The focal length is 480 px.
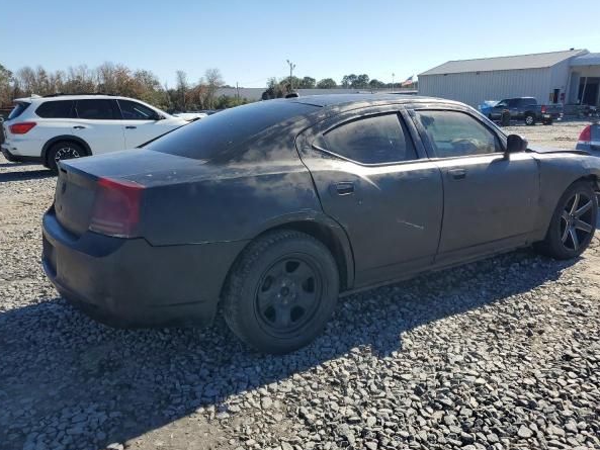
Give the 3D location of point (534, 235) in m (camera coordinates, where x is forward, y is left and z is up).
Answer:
(4.42, -2.14, -0.09)

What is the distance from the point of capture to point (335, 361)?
3052mm

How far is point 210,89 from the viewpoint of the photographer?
133 ft

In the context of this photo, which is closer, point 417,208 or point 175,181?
point 175,181

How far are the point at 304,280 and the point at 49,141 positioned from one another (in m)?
8.98

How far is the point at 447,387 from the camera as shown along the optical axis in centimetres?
277

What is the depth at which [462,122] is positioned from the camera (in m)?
4.08

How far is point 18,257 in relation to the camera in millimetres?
4930

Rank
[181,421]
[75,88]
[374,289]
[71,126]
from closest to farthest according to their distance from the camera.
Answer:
[181,421] → [374,289] → [71,126] → [75,88]

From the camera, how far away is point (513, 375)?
2.89m

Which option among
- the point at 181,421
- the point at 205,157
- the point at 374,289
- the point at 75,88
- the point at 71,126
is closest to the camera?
the point at 181,421

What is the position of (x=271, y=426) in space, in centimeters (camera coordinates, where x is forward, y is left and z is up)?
(248, 14, -103)

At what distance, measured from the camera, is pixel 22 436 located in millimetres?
2368

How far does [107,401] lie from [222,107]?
130 ft

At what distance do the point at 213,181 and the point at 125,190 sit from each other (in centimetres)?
48

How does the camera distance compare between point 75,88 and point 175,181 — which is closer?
point 175,181

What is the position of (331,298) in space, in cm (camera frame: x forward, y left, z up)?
(324, -21, -49)

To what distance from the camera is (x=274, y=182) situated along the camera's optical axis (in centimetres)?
294

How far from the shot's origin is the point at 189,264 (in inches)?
106

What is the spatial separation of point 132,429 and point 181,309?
2.15 ft

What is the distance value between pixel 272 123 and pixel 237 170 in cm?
53

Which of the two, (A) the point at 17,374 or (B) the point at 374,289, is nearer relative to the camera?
(A) the point at 17,374

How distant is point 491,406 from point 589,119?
39.3 m
